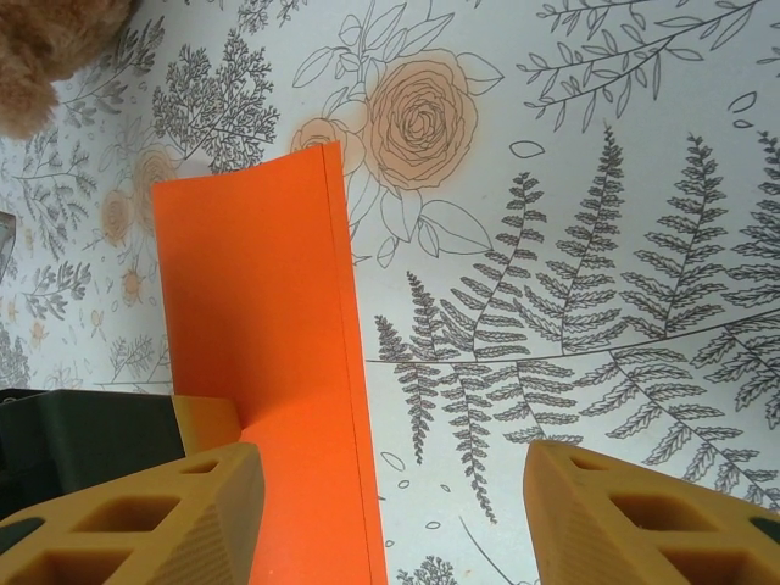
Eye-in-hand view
horizontal and vertical fingertip correction for the orange sheet near <256, 258> = Left 53 mm, then up 0 mm
tool tip to the orange sheet near <256, 258> along axis = 106 mm
